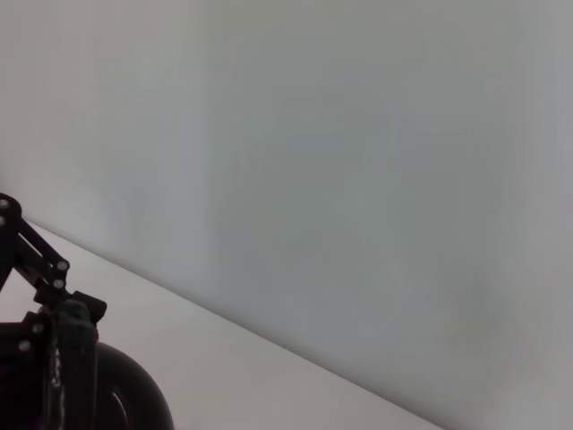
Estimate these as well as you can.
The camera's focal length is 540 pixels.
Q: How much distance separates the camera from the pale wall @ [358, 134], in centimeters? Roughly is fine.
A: Roughly 36 cm
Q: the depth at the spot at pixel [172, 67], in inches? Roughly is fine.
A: Roughly 18 in
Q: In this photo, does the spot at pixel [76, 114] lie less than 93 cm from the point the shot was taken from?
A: Yes
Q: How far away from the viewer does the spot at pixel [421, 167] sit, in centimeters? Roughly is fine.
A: Roughly 34 cm
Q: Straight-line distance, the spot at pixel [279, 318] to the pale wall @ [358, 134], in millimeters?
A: Roughly 188 mm
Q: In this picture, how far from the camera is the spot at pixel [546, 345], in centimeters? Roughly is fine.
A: Roughly 33 cm
